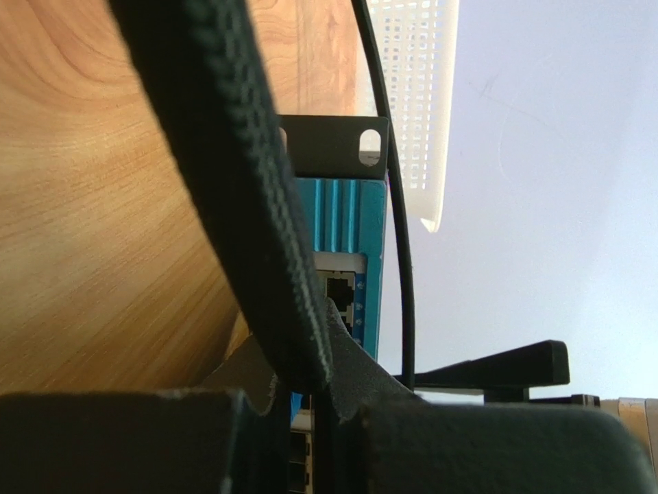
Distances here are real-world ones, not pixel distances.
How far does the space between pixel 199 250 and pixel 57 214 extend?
5.1cm

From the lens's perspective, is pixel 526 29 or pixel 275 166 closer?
pixel 275 166

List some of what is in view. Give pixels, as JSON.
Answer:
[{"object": "empty port", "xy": [340, 289]}, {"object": "black braided cable", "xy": [245, 206]}]

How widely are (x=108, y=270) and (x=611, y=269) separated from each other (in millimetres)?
827

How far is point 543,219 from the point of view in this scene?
2.435ft

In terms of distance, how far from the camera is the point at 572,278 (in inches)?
29.58

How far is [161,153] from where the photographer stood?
3.57 inches

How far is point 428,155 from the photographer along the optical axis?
0.498 m

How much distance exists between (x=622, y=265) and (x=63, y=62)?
84.3cm

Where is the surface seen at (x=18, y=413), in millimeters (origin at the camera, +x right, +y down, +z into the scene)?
(-22, 12, 31)

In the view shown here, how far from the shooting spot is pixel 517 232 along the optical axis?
755 mm

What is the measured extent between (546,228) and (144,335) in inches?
30.17

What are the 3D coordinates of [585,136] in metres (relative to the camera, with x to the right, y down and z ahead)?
(0.394, -0.170, 0.703)

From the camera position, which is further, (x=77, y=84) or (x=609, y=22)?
(x=609, y=22)

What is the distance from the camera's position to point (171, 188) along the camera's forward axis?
0.096m

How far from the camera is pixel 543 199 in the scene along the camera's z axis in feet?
2.412

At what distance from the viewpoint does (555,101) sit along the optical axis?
70.1 cm

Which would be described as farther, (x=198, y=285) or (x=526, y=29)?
(x=526, y=29)
